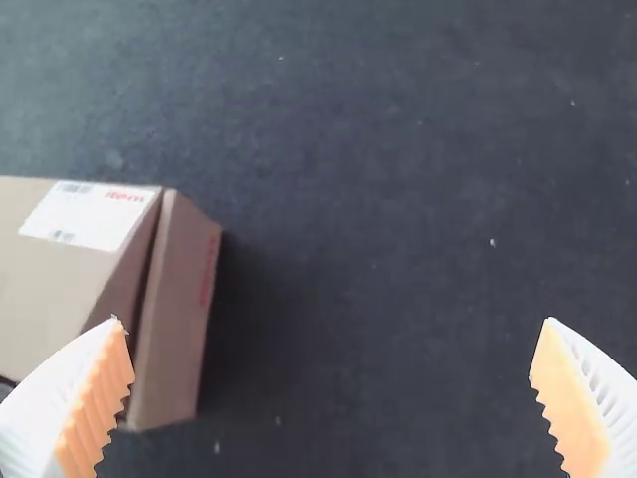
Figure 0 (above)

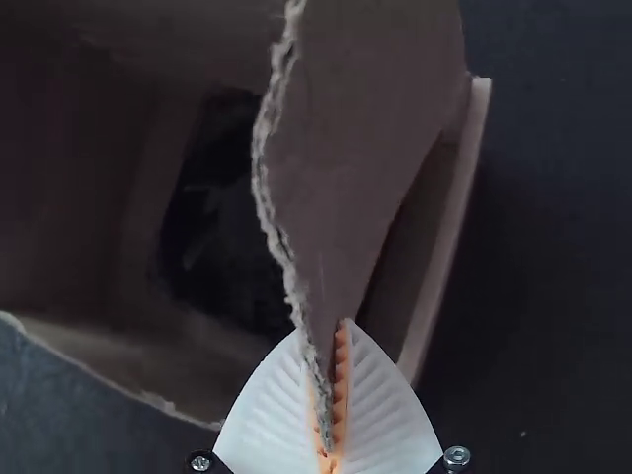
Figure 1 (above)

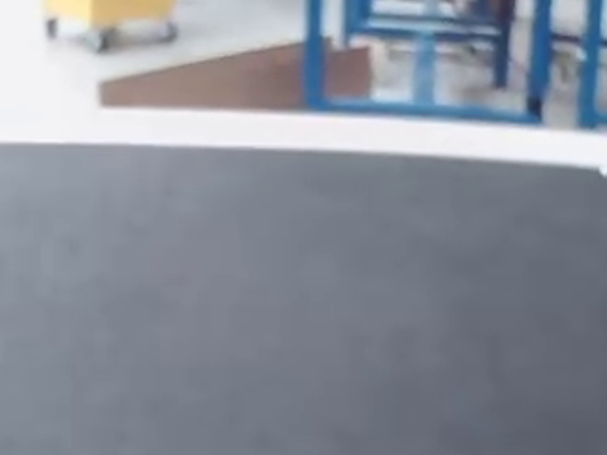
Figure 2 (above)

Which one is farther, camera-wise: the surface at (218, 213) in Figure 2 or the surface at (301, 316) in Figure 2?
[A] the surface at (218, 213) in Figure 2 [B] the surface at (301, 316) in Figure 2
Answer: [A] the surface at (218, 213) in Figure 2
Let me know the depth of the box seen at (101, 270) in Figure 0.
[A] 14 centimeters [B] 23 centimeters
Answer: [B] 23 centimeters
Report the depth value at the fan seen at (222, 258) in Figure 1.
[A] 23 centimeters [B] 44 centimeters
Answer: [A] 23 centimeters
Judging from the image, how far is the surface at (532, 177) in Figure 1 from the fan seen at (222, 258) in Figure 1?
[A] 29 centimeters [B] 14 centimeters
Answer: [B] 14 centimeters
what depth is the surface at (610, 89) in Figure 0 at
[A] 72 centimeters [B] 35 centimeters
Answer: [B] 35 centimeters
